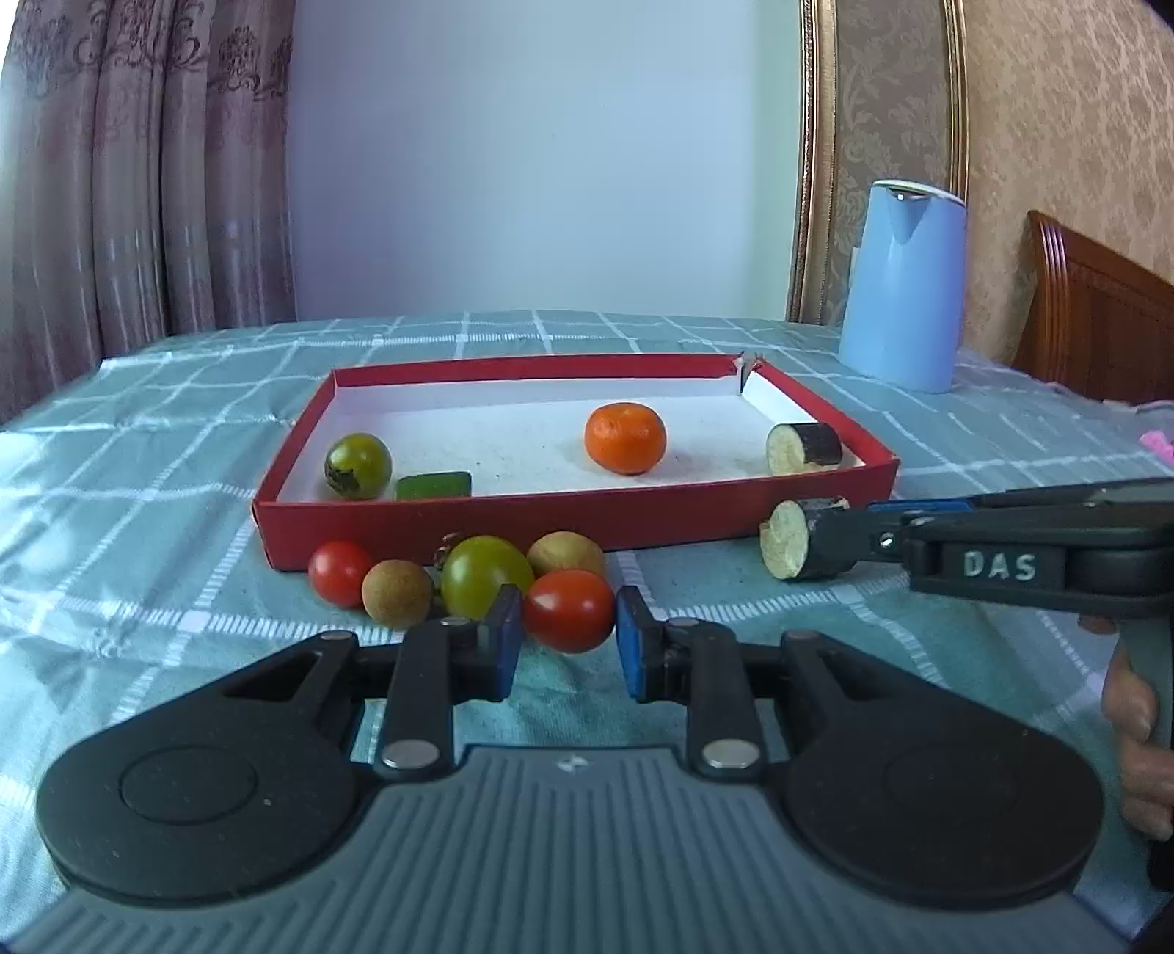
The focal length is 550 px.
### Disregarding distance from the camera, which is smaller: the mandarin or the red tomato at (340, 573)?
The red tomato

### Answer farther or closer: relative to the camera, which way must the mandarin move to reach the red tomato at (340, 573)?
Closer

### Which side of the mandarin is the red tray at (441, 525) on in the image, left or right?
Left

